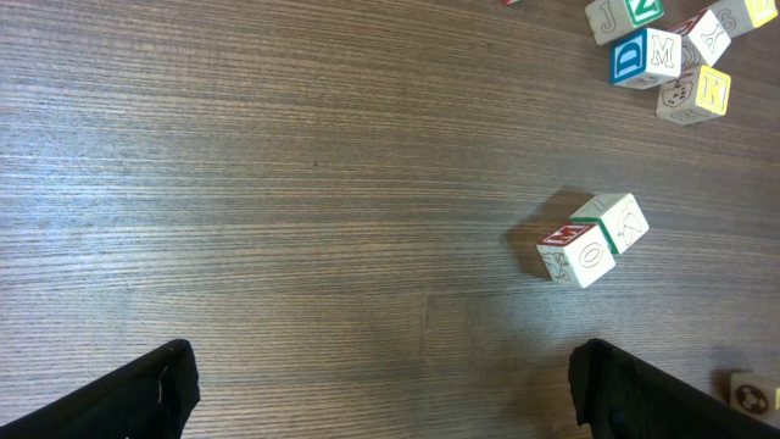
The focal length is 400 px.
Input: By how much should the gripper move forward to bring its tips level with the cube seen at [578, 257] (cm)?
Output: Roughly 14 centimeters
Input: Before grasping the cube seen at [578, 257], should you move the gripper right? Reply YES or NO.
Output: YES
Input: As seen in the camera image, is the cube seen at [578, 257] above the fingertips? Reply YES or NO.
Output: YES
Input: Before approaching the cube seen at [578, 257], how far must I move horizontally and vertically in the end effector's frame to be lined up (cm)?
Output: Right: 12 centimeters, down: 6 centimeters
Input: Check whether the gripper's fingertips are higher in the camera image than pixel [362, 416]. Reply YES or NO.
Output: YES
